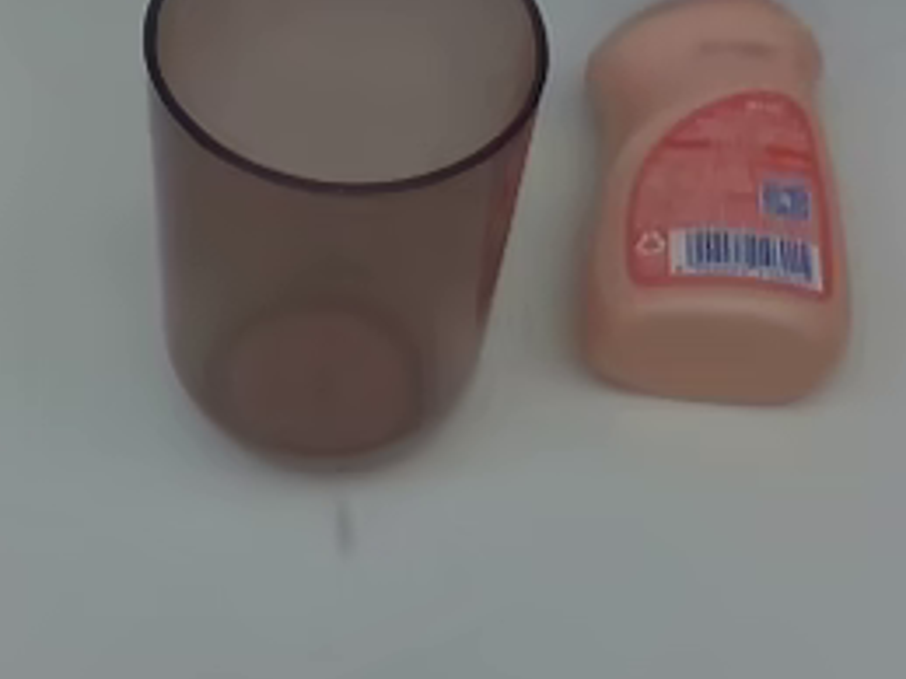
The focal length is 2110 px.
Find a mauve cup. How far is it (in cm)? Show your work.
Pixel: (344, 50)
Endpoints: (159, 183), (515, 183)
Size in pixels = 515 - 159 = 356 px
Actual size ≈ 6.1 cm
Distance = focal length × actual size / size in pixels = 2110 × 6.1 / 356 = 36.2 cm
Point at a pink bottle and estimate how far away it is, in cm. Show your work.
Pixel: (715, 295)
Endpoints: (603, 176), (830, 176)
Size in pixels = 830 - 603 = 227 px
Actual size ≈ 4.7 cm
Distance = focal length × actual size / size in pixels = 2110 × 4.7 / 227 = 43.7 cm
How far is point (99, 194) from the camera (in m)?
0.463
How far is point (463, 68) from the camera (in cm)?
36.9
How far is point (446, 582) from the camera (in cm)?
40.8
